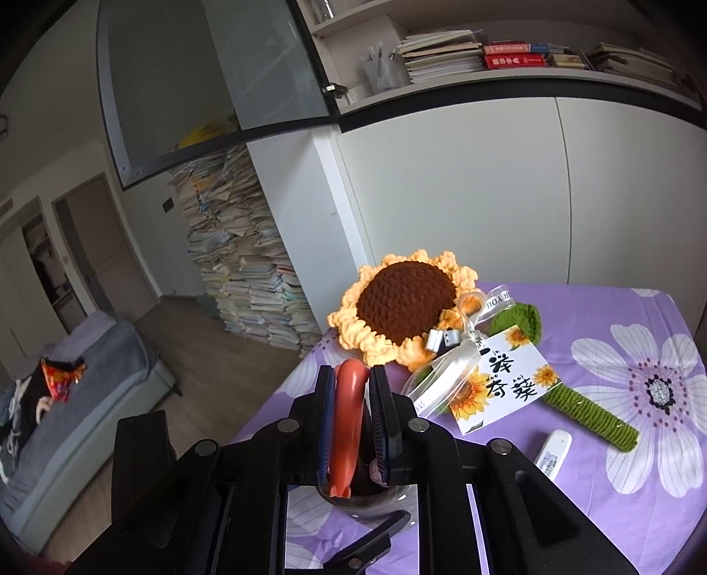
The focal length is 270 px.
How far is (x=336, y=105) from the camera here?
0.540 metres

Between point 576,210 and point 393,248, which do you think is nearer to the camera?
point 576,210

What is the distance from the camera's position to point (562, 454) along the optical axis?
0.476ft

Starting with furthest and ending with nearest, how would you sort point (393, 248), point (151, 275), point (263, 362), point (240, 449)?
point (151, 275) → point (263, 362) → point (393, 248) → point (240, 449)

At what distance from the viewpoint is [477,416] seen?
0.207m

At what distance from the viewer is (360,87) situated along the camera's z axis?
0.544 metres

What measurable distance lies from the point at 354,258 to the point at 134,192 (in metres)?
2.934

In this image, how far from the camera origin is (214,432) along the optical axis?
3.102 feet

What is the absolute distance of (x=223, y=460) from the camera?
0.065 metres

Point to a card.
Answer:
[504,380]

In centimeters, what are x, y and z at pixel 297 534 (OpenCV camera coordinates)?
(-4.7, 20.3, 17.2)

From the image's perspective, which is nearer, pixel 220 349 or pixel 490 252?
pixel 490 252

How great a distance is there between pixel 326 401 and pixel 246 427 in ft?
0.879

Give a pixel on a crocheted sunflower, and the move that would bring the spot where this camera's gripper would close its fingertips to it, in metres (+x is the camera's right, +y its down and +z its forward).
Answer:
[407, 305], offset (0.064, -0.033, 0.184)

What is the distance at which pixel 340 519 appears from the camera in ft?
0.588

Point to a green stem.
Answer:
(587, 411)

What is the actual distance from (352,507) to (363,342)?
0.212 m

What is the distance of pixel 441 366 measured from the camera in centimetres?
23.1

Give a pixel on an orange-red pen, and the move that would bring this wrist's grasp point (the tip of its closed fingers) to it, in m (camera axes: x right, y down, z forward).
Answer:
(348,424), offset (-0.002, 0.017, -0.019)

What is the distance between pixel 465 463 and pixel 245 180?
959 mm

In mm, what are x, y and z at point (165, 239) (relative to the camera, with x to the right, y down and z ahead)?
(-1824, -612, 2167)
